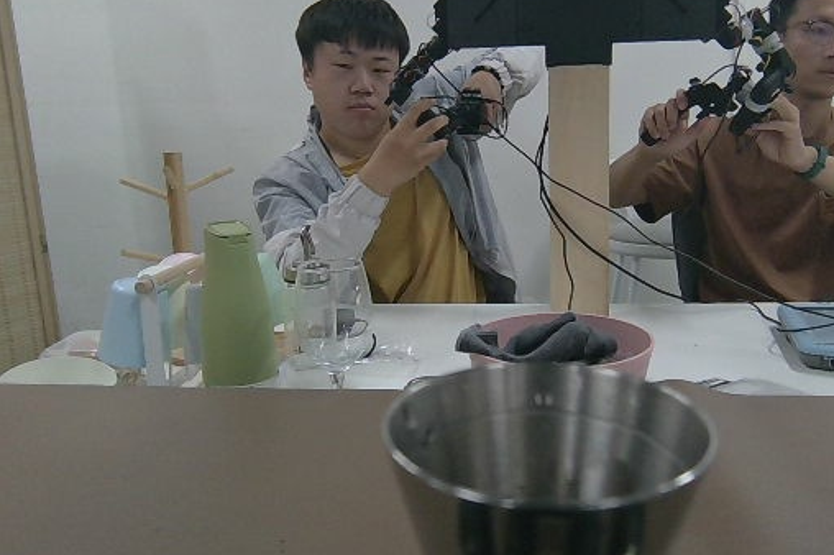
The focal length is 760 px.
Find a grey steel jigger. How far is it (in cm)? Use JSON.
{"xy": [557, 526], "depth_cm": 17.8}
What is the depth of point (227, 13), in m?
2.484
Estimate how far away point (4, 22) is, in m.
1.722
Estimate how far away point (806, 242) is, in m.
1.567
